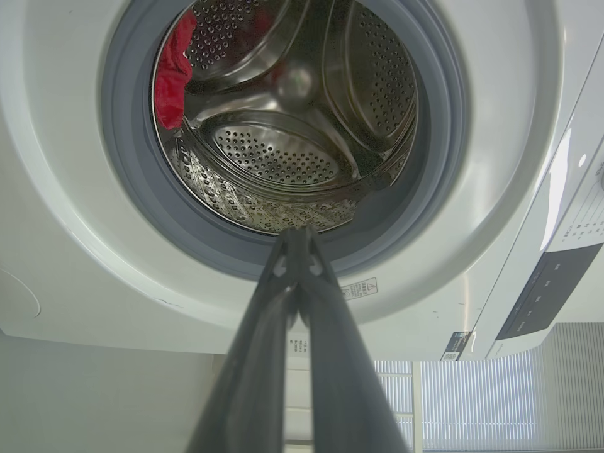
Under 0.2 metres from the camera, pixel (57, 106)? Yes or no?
no
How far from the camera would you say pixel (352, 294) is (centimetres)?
40.8
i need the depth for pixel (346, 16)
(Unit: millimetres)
541
